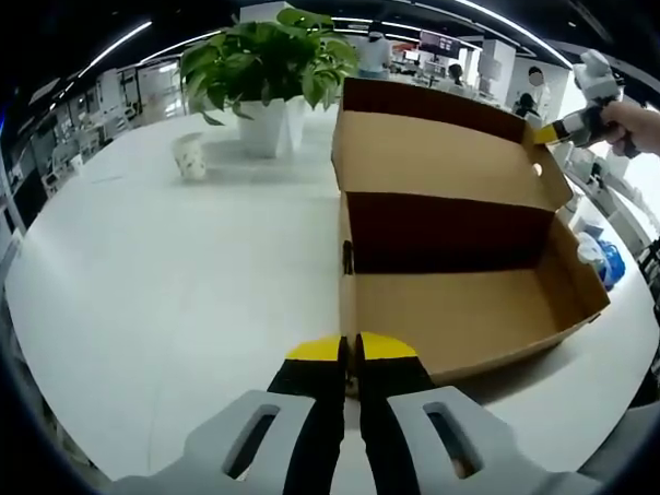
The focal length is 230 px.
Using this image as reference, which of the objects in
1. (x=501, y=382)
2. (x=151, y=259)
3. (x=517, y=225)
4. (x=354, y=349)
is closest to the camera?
(x=354, y=349)

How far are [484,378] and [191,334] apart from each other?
11.40 inches

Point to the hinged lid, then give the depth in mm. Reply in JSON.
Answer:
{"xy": [440, 156], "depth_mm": 220}

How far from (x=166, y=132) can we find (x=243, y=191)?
0.712 metres

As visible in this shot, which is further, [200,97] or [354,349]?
[200,97]

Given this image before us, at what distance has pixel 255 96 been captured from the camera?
32.6 centimetres

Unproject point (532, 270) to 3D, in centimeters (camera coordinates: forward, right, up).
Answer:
(23.0, 28.1, -3.8)

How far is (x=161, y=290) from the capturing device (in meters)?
0.223

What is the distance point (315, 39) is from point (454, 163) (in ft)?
1.130

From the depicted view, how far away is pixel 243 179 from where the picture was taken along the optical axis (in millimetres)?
386

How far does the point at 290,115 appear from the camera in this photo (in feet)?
1.275

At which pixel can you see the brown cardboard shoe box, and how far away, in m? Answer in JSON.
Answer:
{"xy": [468, 309], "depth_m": 0.205}

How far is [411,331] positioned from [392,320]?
0.021 m

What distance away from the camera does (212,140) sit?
54.8 centimetres

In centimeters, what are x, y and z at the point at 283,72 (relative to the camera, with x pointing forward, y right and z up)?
(30.4, -8.5, 29.2)

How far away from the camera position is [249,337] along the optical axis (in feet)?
0.647

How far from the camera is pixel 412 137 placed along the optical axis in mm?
233

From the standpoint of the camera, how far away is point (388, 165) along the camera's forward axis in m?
0.213

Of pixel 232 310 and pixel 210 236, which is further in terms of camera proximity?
pixel 210 236
